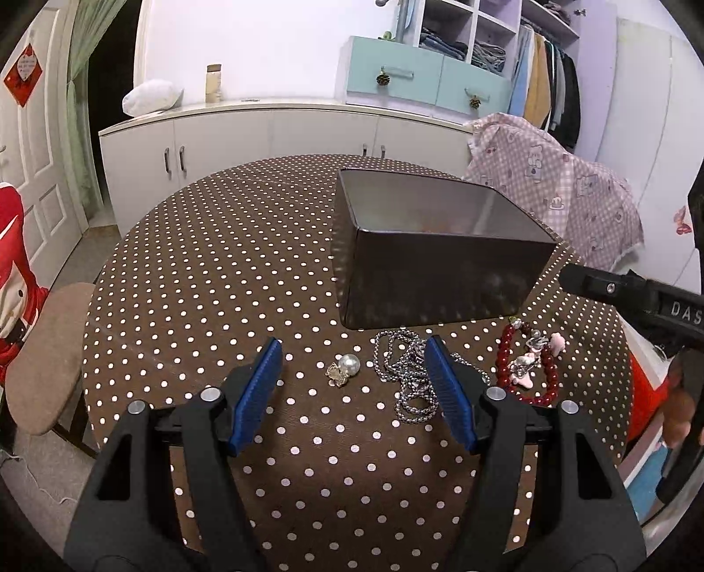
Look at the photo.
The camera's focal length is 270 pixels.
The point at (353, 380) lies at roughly 13.3 centimetres from the camera.
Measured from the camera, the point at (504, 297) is 16.8 centimetres away.
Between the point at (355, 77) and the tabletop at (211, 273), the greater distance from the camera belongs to the point at (355, 77).
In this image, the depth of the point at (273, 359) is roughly 10.2 centimetres.
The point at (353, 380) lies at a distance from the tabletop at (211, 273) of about 12.8 centimetres.
